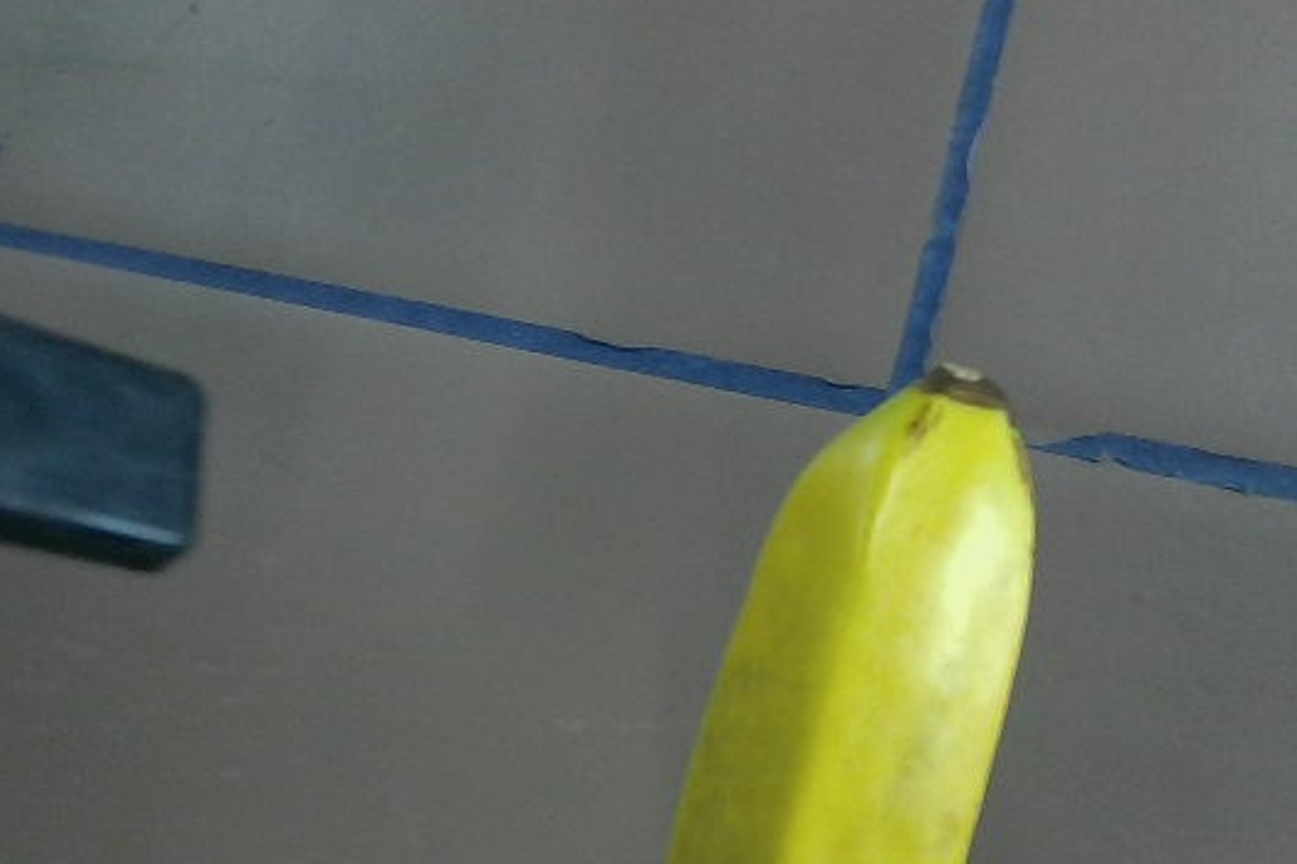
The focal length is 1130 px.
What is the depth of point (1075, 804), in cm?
31.4
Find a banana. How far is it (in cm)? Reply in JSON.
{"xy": [850, 730], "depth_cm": 12.0}
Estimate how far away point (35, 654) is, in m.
0.411
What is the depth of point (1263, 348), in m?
0.329
